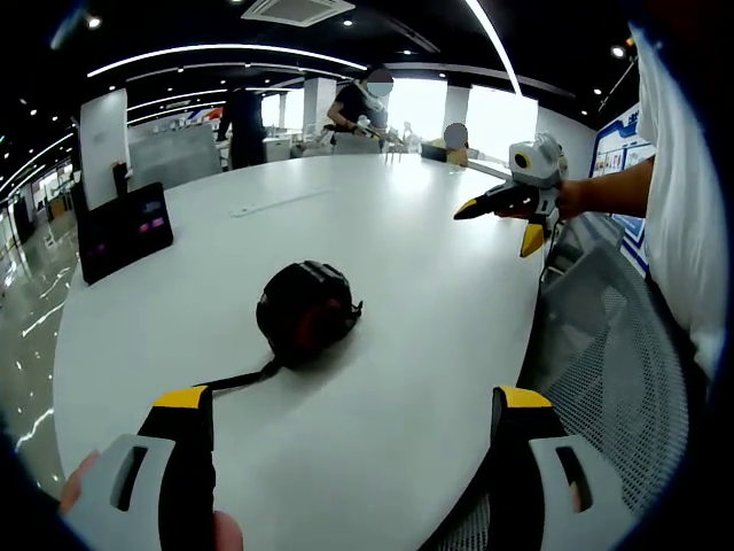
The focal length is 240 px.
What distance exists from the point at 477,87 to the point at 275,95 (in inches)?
210.60

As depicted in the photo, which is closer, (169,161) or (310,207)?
(310,207)

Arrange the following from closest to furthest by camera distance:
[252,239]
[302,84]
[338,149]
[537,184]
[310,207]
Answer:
1. [537,184]
2. [252,239]
3. [310,207]
4. [338,149]
5. [302,84]

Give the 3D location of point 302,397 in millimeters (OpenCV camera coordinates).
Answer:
(-52, 105, 193)

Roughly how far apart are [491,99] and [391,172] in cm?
503.2

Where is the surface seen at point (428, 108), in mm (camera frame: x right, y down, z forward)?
(1609, -4030, 4543)

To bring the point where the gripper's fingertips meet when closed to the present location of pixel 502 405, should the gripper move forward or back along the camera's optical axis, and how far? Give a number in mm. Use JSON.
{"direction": "back", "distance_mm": 34}

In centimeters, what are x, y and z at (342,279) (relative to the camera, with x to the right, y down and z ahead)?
(-1.6, 0.0, 20.8)

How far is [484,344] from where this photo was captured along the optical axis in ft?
0.835

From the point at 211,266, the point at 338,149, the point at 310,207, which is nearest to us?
the point at 211,266

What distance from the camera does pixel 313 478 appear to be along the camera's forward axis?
0.137m

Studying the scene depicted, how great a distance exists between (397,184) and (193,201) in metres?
0.718

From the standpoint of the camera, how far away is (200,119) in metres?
4.278

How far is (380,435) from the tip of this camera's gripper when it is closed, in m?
0.092

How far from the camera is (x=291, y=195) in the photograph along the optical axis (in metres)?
0.641

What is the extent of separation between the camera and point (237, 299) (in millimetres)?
286

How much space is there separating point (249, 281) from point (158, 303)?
0.488 ft

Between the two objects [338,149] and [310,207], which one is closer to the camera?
[310,207]

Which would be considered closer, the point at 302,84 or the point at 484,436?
the point at 484,436

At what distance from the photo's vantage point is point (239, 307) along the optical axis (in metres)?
0.276

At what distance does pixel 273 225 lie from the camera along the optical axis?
467mm

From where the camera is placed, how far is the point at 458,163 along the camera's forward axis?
186.8cm

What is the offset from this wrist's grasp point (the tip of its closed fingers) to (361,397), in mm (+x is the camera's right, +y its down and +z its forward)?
(-2, 48, 85)

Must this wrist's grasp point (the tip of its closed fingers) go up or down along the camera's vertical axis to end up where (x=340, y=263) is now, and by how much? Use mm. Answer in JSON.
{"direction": "up", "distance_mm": 82}

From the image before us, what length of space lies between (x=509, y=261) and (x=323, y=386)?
1.436 feet

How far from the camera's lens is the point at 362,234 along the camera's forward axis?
18.16 inches

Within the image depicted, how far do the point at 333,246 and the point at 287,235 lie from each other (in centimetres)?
9.6
